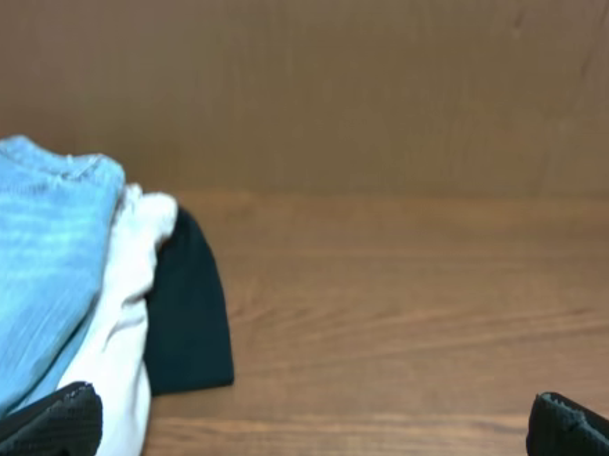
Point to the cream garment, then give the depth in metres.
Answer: (122,344), 0.316 m
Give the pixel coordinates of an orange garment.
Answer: not in this picture
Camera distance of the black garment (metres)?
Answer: 0.385 m
